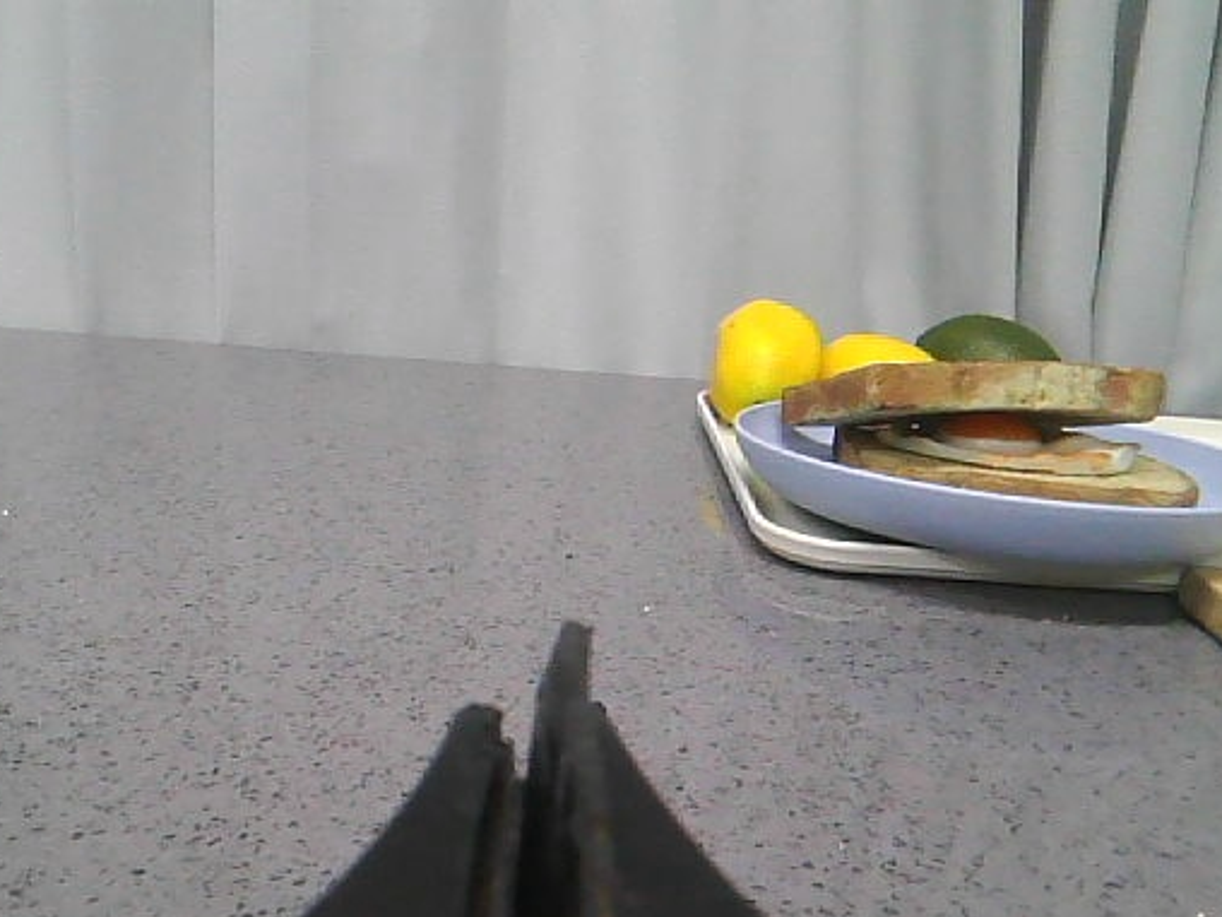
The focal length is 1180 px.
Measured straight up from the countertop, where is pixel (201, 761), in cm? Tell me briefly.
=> Pixel (201, 761) is 0.0 cm above the countertop.
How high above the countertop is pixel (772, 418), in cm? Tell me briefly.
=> Relative to the countertop, the height of pixel (772, 418) is 3.0 cm.
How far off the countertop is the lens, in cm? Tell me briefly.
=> The camera is 16.7 cm above the countertop.
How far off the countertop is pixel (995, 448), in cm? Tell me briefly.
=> Measured up from the countertop, pixel (995, 448) is at 4.3 cm.
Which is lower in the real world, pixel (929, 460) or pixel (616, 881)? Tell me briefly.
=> Of pixel (929, 460) and pixel (616, 881), pixel (929, 460) is lower.
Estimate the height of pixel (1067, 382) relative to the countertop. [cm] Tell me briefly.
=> Relative to the countertop, the height of pixel (1067, 382) is 7.3 cm.
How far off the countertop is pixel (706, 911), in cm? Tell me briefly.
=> Measured up from the countertop, pixel (706, 911) is at 11.6 cm.
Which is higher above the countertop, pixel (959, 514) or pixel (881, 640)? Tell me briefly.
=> The one that's higher is pixel (959, 514).
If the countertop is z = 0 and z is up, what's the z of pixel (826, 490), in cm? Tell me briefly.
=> Measured up from the countertop, pixel (826, 490) is at 3.3 cm.
